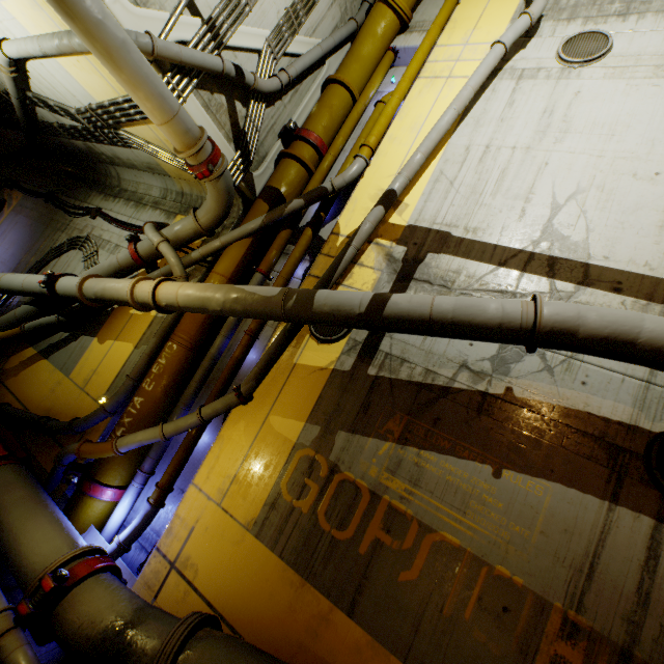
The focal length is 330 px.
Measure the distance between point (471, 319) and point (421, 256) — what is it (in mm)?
2154

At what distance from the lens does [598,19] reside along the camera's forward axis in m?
6.03

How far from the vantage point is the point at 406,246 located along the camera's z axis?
5656 mm

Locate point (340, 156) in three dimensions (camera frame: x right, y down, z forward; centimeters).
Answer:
(20, -405, 764)

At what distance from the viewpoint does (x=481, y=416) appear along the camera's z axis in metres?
4.33

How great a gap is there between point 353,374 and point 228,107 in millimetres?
5477

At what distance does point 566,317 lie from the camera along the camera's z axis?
10.8 ft

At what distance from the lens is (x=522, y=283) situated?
4777mm

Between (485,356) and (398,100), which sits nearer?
(485,356)

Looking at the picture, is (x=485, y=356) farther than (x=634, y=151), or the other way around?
(x=634, y=151)

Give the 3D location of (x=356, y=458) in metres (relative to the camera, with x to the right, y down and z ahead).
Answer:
(0.34, 1.78, 4.68)

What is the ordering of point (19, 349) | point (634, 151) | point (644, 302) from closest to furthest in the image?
point (644, 302), point (634, 151), point (19, 349)

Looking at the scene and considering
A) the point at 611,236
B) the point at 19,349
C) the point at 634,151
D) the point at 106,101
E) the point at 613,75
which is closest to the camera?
the point at 611,236

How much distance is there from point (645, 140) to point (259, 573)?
8358mm

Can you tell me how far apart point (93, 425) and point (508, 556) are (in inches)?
280

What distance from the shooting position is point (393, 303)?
399 cm

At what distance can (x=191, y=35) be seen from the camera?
5211 millimetres

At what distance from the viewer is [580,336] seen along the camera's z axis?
3.25 meters

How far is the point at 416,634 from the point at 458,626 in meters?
0.48

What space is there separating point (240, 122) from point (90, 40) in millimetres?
2830

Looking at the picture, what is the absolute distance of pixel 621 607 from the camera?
10.8 feet

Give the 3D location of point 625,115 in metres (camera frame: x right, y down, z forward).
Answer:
(4.57, -3.37, 5.18)

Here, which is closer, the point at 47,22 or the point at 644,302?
the point at 644,302
